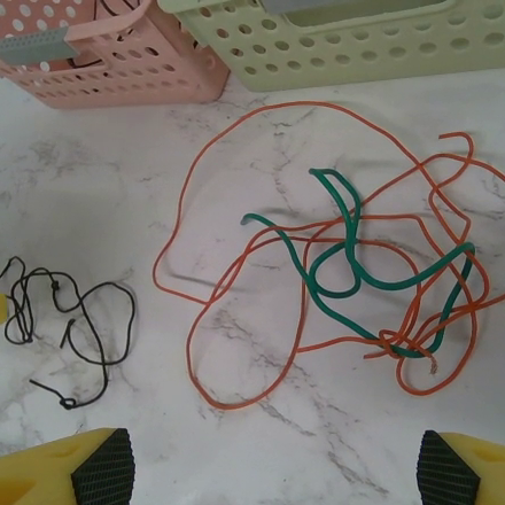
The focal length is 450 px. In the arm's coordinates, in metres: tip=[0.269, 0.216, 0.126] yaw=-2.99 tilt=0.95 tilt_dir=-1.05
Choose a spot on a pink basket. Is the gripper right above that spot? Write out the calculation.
Pink basket: at (75, 54)
Going straight down, the gripper lands at: (401, 461)
Offset right in the image ~ -0.155 m
Offset up in the image ~ 0.230 m
Image right, in the arm's axes = (cos(yaw), sin(yaw)) = (cos(-2.99), sin(-2.99)) = (-0.989, -0.151)
Image up, in the arm's axes = (-sin(yaw), cos(yaw)) = (0.151, -0.989)
Move = offset right * image right + offset up * image up = -0.155 * (-0.989, -0.151) + 0.230 * (0.151, -0.989) = (0.188, -0.204) m
Target = tip + move = (0.269, 0.216) + (0.188, -0.204) = (0.457, 0.012) m
Distance to move = sqrt(0.188**2 + (-0.204)**2) = 0.277 m
Lined up (within 0.02 m)? 0.277 >= 0.02, so no
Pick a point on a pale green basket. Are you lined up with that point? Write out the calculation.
Pale green basket: at (360, 40)
Going straight down, the gripper lands at: (401, 461)
Offset right in the image ~ 0.011 m (measured in the arm's xy plane; from this camera angle, the point appears left of the landing spot)
Offset up in the image ~ 0.192 m
Image right, in the arm's axes = (cos(yaw), sin(yaw)) = (cos(-2.99), sin(-2.99)) = (-0.989, -0.151)
Image up, in the arm's axes = (-sin(yaw), cos(yaw)) = (0.151, -0.989)
Move = offset right * image right + offset up * image up = 0.011 * (-0.989, -0.151) + 0.192 * (0.151, -0.989) = (0.018, -0.192) m
Target = tip + move = (0.269, 0.216) + (0.018, -0.192) = (0.287, 0.024) m
Distance to move = sqrt(0.018**2 + (-0.192)**2) = 0.193 m
Lined up (within 0.02 m)? 0.193 >= 0.02, so no
